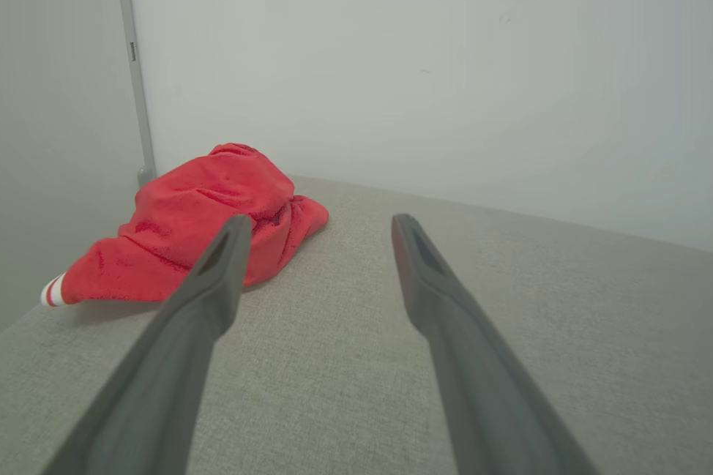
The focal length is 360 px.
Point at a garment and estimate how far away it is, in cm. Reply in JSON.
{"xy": [197, 233], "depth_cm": 28.2}
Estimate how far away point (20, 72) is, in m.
0.564
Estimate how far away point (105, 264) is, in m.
0.283
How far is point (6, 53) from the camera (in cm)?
53.8
